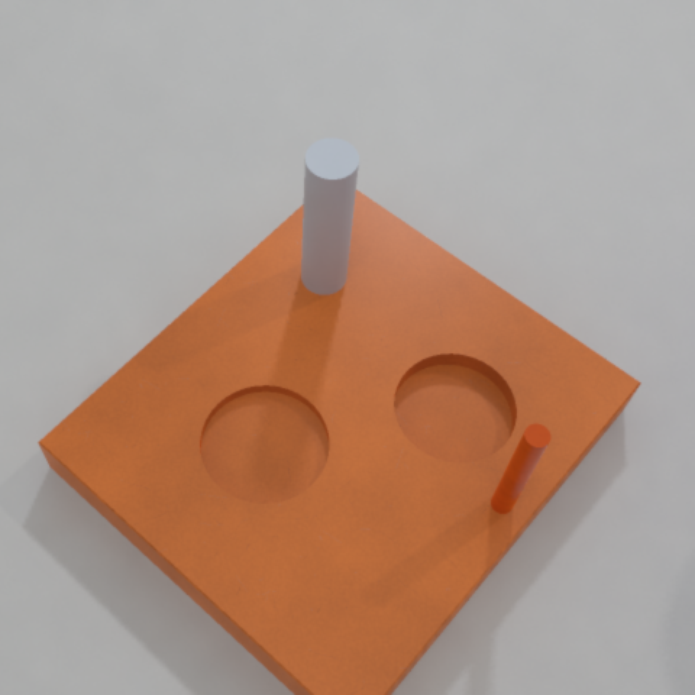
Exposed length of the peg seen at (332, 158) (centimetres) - 5.4cm
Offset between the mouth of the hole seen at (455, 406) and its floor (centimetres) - 0.7cm
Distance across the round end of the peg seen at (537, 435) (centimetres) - 0.6cm
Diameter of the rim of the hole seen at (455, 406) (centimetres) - 3.5cm
